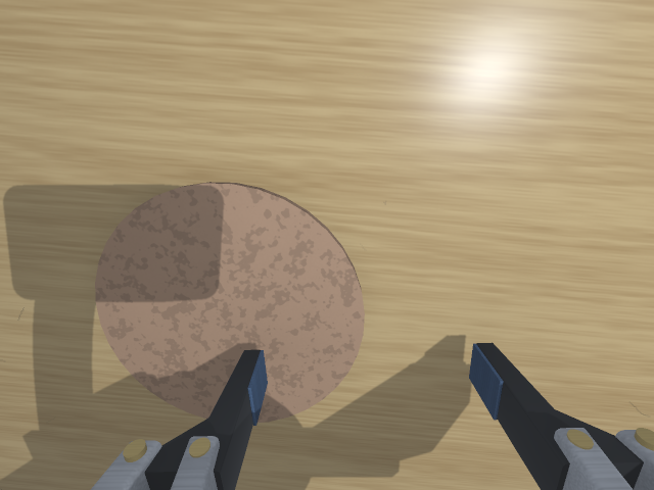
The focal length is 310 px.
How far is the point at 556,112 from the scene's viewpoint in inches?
3.63

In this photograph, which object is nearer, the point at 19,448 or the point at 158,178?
the point at 158,178

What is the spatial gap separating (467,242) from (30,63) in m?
0.15

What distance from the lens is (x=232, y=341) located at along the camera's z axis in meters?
0.12

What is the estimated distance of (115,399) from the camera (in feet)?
0.43

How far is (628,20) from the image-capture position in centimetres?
8.5

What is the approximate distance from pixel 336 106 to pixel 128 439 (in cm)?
16.7

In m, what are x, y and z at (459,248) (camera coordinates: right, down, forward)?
(0.046, 0.001, 0.106)

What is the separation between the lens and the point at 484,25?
3.39 inches

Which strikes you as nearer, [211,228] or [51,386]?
[211,228]

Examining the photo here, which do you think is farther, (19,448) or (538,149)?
(19,448)

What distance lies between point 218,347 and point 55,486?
0.12 meters

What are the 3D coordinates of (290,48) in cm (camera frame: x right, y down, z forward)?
(-1.1, -5.8, 9.0)

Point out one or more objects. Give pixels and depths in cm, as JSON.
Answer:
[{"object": "coaster", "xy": [229, 297], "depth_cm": 11.0}]

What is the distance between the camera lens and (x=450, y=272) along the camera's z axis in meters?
0.11

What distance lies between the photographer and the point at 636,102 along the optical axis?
0.298ft

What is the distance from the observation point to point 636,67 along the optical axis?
88mm

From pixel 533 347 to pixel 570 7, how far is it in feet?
0.36
